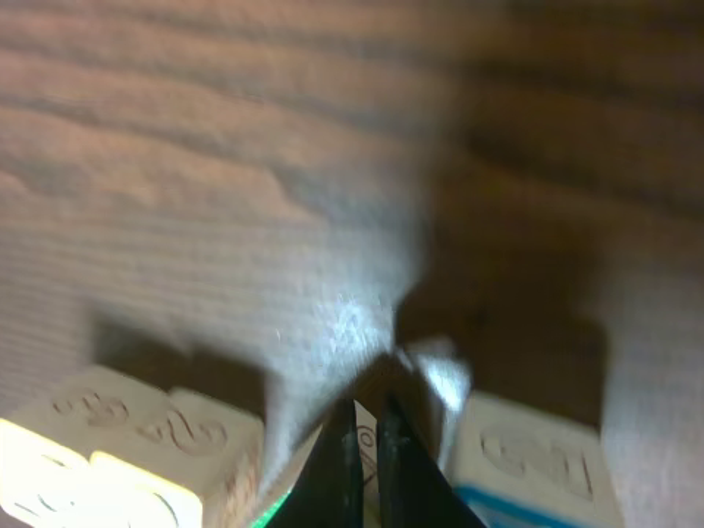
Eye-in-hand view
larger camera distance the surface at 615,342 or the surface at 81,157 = The surface at 81,157.
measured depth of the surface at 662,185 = 0.09 metres.
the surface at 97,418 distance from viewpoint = 0.12 metres.
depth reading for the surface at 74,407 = 0.12 metres.
